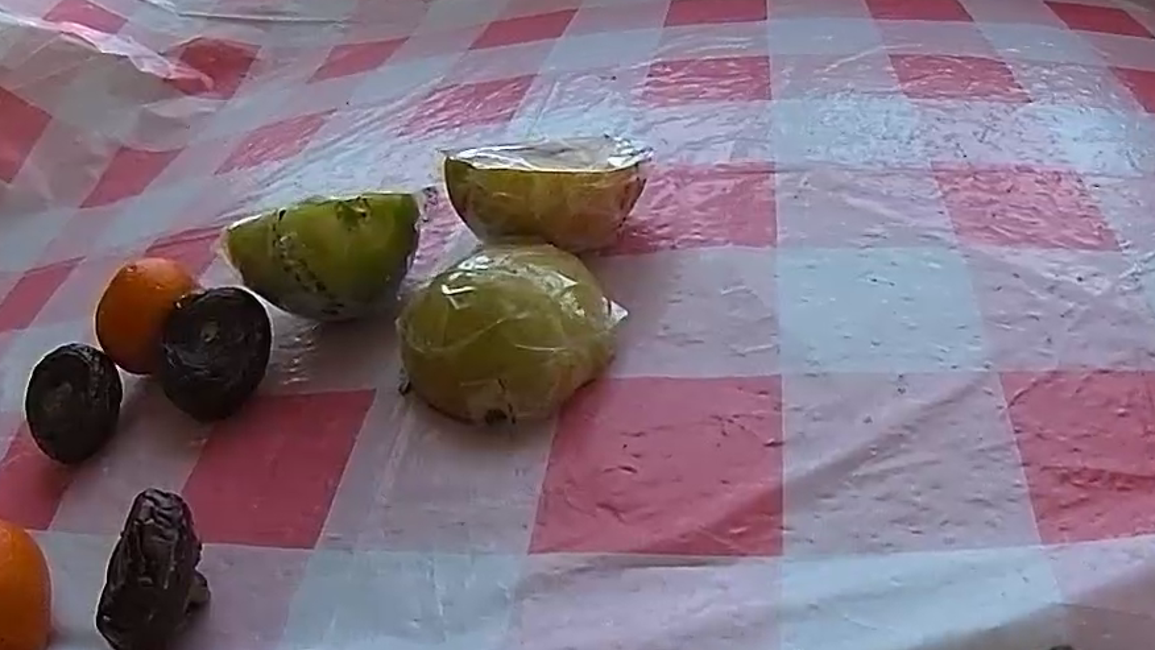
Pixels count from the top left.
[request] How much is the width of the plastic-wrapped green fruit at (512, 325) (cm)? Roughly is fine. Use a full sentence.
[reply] A gripper closing on the plastic-wrapped green fruit at (512, 325) needs an opening of about 6 cm.
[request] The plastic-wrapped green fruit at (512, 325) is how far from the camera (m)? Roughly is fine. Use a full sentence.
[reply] Seen from the camera, the plastic-wrapped green fruit at (512, 325) lies at a depth of 0.20 m.
